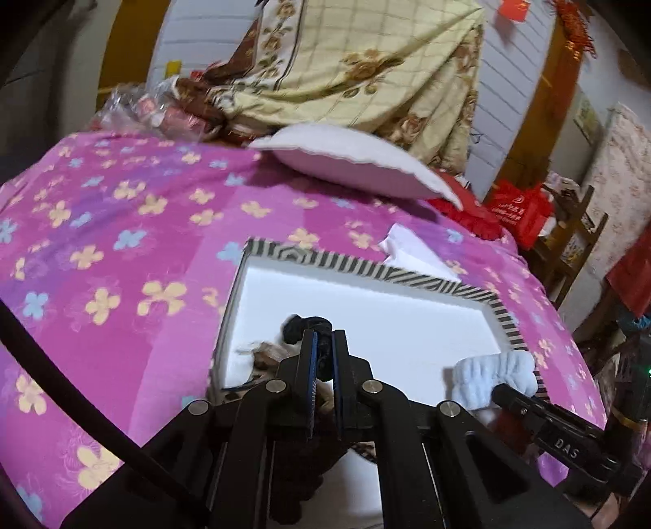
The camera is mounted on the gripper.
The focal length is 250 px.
The surface at 178,358 lies at roughly 15 cm from the camera.
The distance of the surface at 402,298 from the surface at 313,487 is about 22 cm.
Looking at the surface at 313,487 and the surface at 342,115, the camera sits closer to the surface at 313,487.
Relative to the camera, the surface at 402,298 sits at a depth of 28 cm.
Looking through the camera, the surface at 335,123 is about 65 cm away.
Judging by eye, the surface at 169,198 is 29 cm from the camera.
